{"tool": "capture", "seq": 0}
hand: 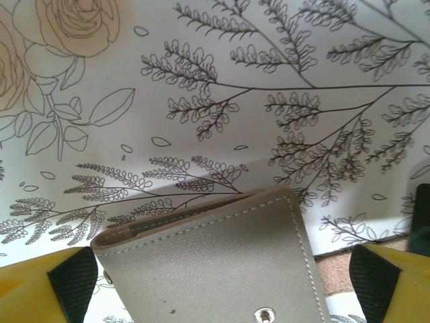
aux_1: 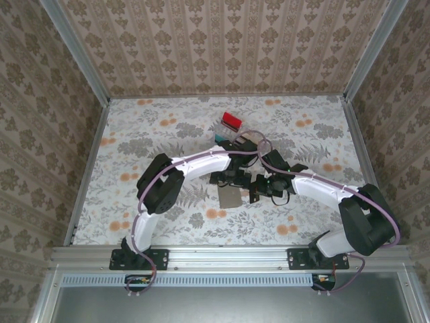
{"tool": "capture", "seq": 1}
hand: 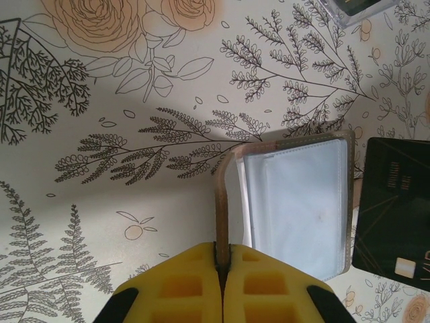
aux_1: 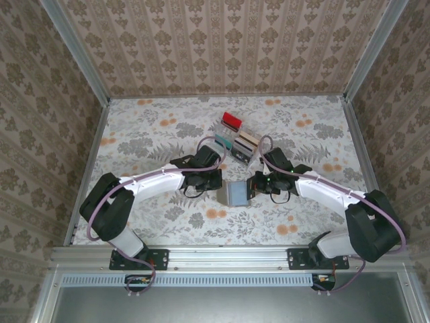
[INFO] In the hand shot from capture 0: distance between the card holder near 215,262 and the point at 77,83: 3.2 inches
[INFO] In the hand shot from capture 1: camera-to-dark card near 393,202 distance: 5.8 inches
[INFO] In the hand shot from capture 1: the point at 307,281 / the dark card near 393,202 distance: 4.5 inches
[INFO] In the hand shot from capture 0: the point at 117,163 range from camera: 3.9 inches
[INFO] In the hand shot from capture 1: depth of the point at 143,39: 4.6 inches
